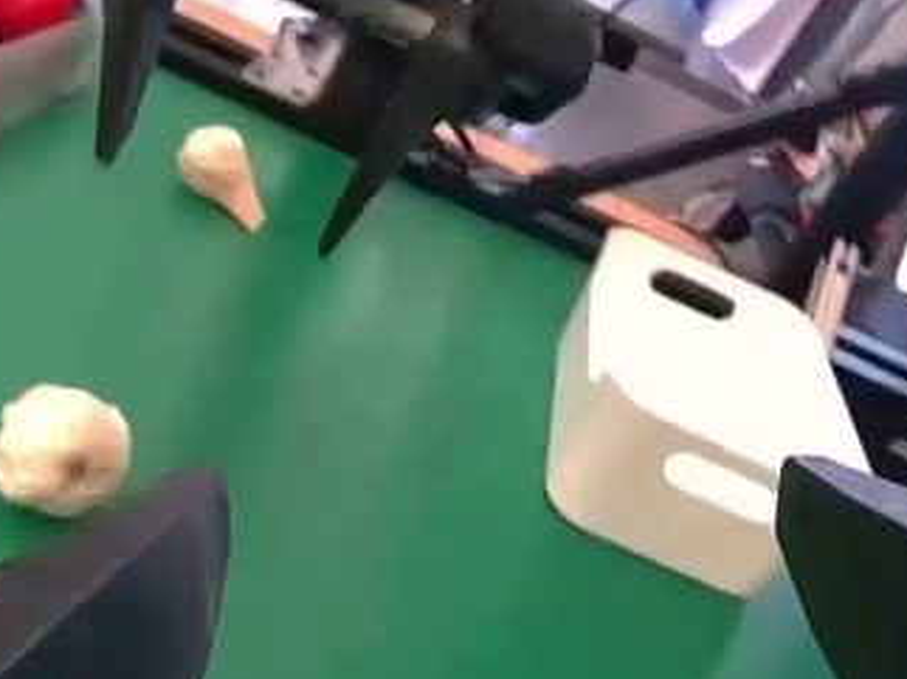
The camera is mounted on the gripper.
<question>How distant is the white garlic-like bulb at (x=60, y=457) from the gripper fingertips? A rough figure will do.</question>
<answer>239mm</answer>
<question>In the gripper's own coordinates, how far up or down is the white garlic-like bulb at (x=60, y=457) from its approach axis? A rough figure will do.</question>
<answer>down: 83mm</answer>
